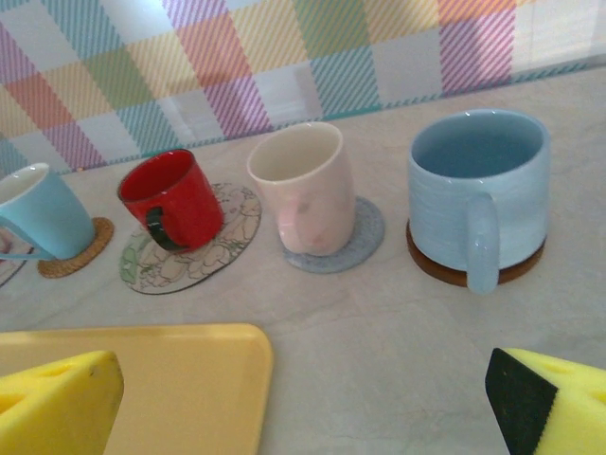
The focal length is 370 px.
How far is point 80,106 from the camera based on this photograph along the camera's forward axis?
2.091 ft

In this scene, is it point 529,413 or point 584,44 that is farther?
point 584,44

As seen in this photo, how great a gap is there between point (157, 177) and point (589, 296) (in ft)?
1.37

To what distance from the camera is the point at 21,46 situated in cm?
58.1

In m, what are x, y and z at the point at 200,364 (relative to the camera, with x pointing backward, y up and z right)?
(-0.308, -0.113, -0.082)

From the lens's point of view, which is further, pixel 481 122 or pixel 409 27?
pixel 409 27

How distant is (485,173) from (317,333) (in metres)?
0.19

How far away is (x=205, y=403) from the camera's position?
0.28 meters

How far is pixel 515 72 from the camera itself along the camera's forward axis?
49.6 cm

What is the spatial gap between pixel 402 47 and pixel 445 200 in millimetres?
335

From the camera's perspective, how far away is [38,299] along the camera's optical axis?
0.45 meters

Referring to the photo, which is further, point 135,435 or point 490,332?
point 135,435

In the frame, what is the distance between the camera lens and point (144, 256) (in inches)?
17.34

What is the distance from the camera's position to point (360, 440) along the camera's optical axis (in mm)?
235

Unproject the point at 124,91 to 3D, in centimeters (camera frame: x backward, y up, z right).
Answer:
(-60.5, 22.5, -28.5)

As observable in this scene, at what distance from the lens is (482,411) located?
0.744ft

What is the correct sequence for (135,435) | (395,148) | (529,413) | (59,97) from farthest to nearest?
(59,97) → (395,148) → (135,435) → (529,413)

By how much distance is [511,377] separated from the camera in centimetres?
8.4

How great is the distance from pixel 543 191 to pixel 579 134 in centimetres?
18.8

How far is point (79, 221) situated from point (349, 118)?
1.269 feet

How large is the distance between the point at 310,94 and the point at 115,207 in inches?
13.22

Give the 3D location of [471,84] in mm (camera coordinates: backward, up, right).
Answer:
(-515, 201, 241)

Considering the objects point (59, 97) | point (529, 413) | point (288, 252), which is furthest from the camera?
point (59, 97)
